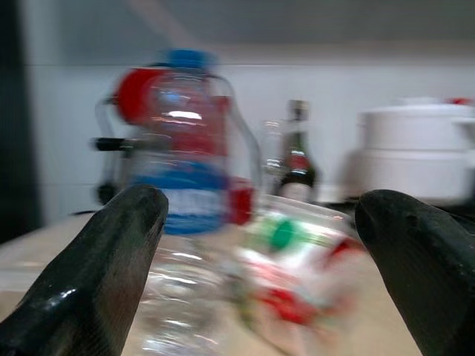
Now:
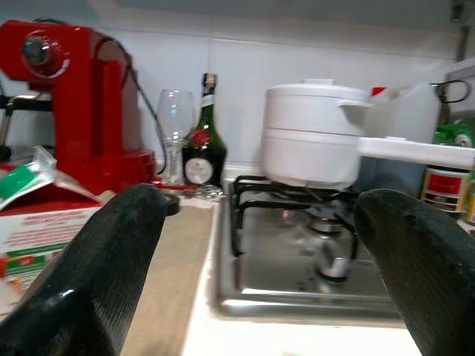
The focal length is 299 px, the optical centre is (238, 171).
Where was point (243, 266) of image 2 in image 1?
hidden
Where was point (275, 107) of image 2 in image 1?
[380, 129]
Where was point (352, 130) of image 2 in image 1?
[461, 145]
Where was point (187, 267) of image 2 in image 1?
hidden
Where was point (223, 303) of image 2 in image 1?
out of view
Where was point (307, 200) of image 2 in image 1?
hidden
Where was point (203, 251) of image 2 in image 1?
hidden
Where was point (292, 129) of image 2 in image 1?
[403, 149]
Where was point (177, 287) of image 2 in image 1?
hidden
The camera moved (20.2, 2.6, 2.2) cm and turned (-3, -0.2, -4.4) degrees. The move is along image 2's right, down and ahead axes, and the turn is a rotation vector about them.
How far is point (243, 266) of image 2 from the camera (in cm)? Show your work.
Same point in image 1: hidden, so can't triangulate
Depth by eye ≈ 27.1 cm
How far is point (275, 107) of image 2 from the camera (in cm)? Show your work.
Same point in image 1: (380, 129)
Lens distortion: small
Corrected for the turn = (380, 129) rotated by (3, 0.2, 4.4) degrees = (386, 124)
Disparity in x = 386 - 275 = 111 px
Pixels from centre = 386 - 238 = 148 px
Depth = (focal length × move right - pixels from centre × move ahead) / disparity = (299 × 20.2 - 148 × 2.2) / 111 = (6039.8 - 325.6) / 111 = 5714.2 / 111 = 51.5 cm
